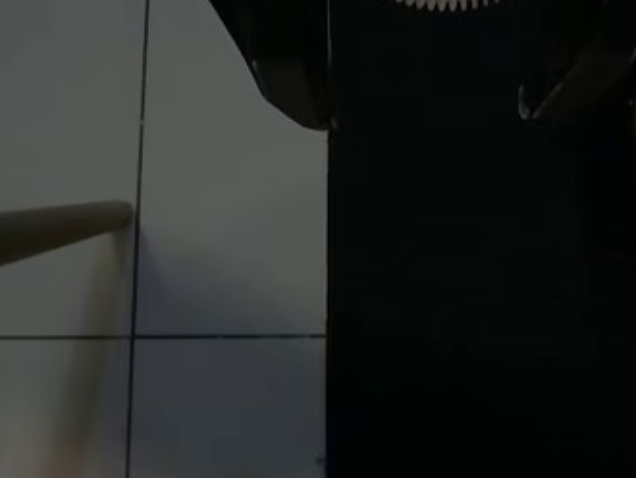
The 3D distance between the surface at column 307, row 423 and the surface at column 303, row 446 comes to two centimetres.
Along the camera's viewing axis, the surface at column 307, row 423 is sixty-five centimetres out.
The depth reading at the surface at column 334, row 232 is sixty-seven centimetres.
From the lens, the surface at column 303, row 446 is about sixty-five centimetres away.
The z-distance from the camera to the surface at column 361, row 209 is sixty-six centimetres.
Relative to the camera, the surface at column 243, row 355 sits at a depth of sixty-eight centimetres.
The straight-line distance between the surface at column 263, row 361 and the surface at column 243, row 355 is two centimetres.
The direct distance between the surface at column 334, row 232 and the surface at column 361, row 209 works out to three centimetres.
